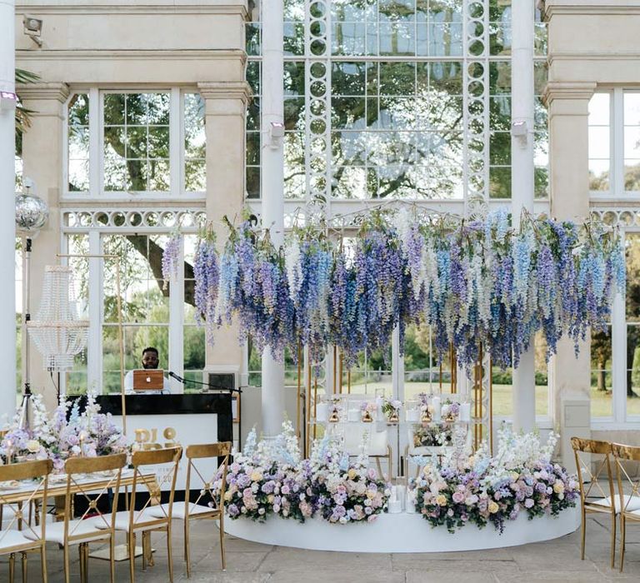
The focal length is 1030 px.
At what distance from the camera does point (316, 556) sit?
686 cm

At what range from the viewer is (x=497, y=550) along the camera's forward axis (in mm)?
6957

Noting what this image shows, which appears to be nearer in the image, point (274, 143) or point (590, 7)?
point (274, 143)

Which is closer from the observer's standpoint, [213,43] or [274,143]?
[274,143]

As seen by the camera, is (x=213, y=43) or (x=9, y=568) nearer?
(x=9, y=568)

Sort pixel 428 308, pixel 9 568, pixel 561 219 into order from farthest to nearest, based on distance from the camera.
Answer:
1. pixel 561 219
2. pixel 428 308
3. pixel 9 568

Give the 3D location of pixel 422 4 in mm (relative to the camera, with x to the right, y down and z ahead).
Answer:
(1113, -3129, 11242)

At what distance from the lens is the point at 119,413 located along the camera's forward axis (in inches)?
344

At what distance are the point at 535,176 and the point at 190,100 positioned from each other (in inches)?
151

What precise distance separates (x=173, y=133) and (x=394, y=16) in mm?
2727

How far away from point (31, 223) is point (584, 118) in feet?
19.0

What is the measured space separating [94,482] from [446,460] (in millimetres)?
2432

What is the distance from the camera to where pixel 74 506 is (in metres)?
8.40

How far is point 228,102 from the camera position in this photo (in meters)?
11.0

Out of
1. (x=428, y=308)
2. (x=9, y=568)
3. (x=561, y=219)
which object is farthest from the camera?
(x=561, y=219)

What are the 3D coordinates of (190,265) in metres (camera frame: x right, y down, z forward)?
(-1.40, -0.28, 11.13)

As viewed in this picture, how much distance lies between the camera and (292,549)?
7.08 m

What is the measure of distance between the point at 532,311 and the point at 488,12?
4.82 metres

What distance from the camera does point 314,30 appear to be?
11.3m

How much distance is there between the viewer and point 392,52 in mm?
11242

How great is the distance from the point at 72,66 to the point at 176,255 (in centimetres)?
421

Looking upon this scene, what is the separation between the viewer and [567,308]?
7.57 meters

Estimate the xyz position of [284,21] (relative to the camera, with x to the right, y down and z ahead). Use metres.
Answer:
(-0.39, -2.96, 11.30)
